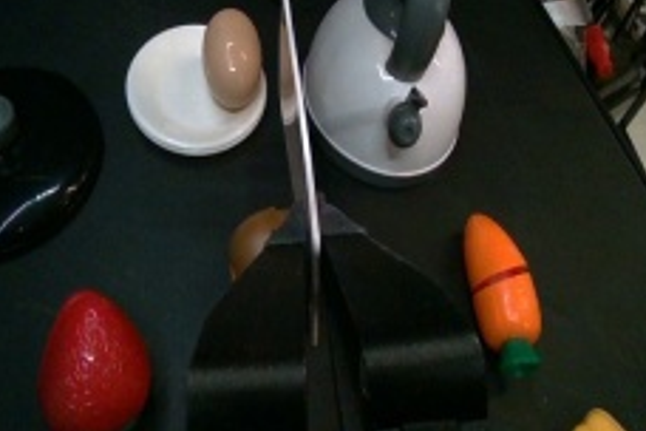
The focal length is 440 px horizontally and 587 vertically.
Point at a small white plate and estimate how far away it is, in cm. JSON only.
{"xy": [168, 103], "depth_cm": 34.1}
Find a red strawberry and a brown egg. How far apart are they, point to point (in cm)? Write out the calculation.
Red strawberry: pixel (97, 367), depth: about 20.2 cm
Brown egg: pixel (233, 55), depth: about 32.7 cm
Offset across the image: about 13.9 cm
Depth offset = 32.7 - 20.2 = 12.5 cm
Straight-line distance = sqrt(offset across the image^2 + depth offset^2) = sqrt(13.9^2 + 12.5^2) = 18.7 cm
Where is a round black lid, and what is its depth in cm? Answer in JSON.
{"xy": [4, 154], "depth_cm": 28.2}
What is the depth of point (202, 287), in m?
0.280
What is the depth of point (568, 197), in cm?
38.2
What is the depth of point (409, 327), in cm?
7.9
